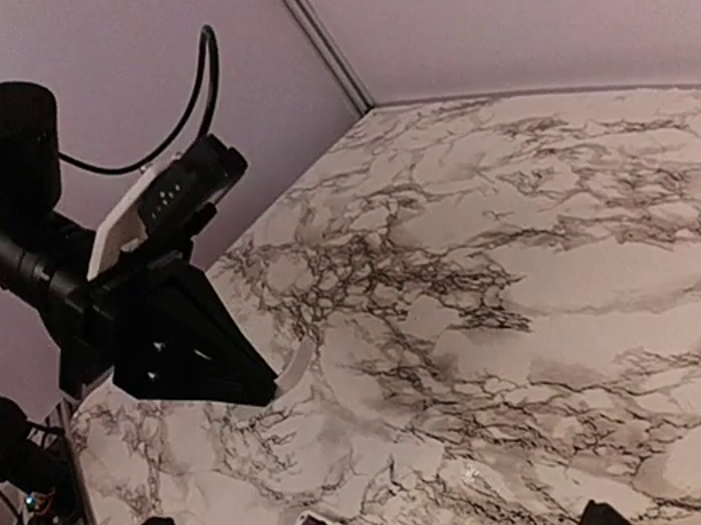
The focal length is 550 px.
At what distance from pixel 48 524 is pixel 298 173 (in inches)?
26.65

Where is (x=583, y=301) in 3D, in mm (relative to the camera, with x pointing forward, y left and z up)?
(369, -166, -28)

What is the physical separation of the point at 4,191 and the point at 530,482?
0.34 meters

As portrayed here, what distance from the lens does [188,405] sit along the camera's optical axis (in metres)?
0.57

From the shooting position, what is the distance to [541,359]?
354mm

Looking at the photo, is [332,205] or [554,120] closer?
[554,120]

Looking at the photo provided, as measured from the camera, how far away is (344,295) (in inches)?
21.59

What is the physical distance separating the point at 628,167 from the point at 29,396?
86.0 cm

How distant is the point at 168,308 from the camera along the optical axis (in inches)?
10.07

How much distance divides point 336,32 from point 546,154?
1.715 ft

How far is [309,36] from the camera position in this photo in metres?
0.92

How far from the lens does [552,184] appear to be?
1.597 feet

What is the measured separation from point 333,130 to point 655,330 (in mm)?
762

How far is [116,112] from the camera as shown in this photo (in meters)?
0.77

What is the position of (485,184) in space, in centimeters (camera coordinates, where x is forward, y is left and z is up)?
(55.1, -13.8, 8.0)

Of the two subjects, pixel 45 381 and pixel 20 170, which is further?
pixel 45 381

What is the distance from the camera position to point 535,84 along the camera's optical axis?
67.3cm

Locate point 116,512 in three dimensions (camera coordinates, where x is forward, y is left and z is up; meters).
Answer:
(0.493, 0.243, -0.256)

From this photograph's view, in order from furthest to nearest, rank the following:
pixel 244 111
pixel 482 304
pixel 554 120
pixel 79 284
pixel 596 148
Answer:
pixel 244 111 → pixel 554 120 → pixel 596 148 → pixel 482 304 → pixel 79 284

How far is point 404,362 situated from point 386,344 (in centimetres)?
3.3

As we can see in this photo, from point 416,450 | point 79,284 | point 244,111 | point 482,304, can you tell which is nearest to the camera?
point 79,284

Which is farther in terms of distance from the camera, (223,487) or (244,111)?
(244,111)

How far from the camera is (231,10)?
2.776ft
